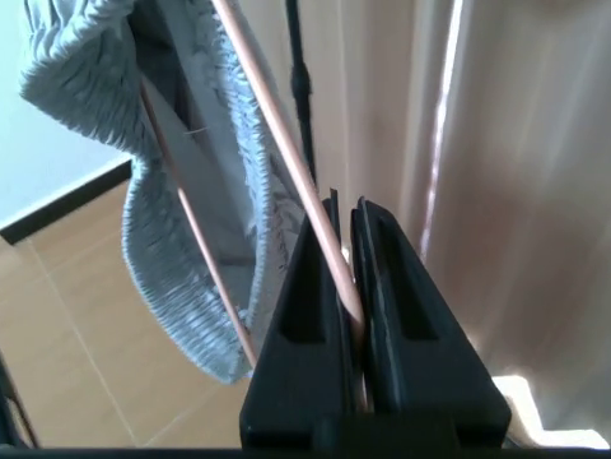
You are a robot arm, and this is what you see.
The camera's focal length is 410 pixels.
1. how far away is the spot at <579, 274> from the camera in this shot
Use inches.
26.5
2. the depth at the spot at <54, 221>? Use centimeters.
182.0
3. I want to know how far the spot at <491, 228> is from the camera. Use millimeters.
767
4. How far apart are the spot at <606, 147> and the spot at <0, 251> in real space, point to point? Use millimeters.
2097
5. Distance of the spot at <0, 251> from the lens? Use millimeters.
1760
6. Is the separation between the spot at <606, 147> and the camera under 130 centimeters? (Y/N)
Y.
